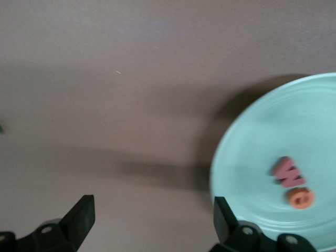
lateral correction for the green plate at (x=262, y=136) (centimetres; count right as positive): 10.6
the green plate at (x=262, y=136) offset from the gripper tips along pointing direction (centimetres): 4.7
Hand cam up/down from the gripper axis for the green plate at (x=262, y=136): up
